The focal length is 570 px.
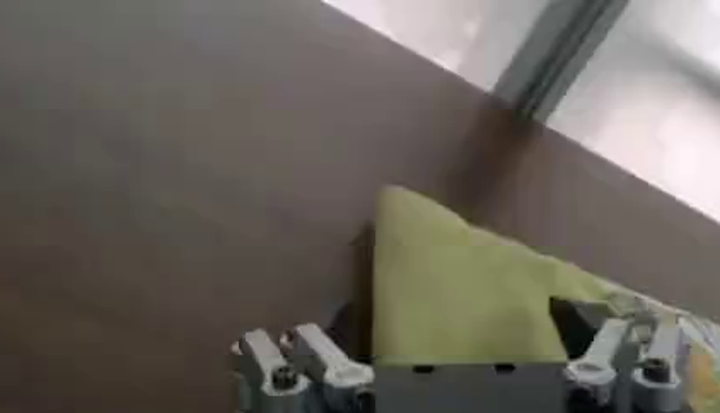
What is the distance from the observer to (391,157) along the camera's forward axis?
1.214 ft

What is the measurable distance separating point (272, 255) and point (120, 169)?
0.234 feet

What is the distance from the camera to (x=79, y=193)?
226 millimetres

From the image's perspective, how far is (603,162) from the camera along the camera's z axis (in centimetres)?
60.4

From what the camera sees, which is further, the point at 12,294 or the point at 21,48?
the point at 21,48

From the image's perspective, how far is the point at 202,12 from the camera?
1.362ft

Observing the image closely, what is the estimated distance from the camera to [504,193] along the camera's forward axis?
40.8 cm

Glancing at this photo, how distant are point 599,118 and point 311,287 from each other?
732 millimetres

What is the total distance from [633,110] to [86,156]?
2.617 ft

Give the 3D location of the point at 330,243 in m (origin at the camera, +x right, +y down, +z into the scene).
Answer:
(-0.013, 0.017, 0.270)

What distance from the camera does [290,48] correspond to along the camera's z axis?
0.442 meters

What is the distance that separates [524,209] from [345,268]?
0.193m

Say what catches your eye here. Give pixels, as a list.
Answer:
- shirt [481, 290]

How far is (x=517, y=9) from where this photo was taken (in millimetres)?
749

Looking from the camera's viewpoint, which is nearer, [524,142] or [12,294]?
[12,294]

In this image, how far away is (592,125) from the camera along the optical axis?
2.757 ft

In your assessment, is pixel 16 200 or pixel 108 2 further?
pixel 108 2

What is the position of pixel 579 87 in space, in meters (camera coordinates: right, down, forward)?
(0.331, -0.179, 0.811)
